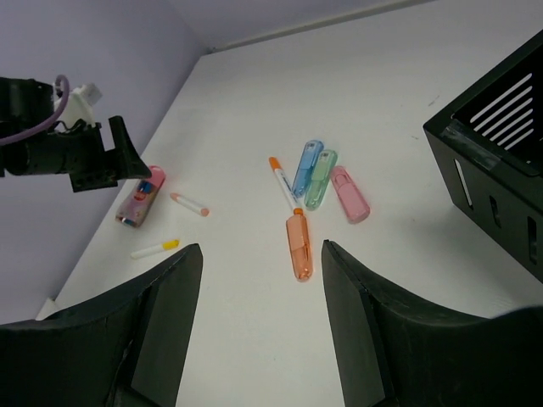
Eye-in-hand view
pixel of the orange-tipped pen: (282, 186)
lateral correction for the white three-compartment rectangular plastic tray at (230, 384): Not in view
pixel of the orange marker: (299, 246)
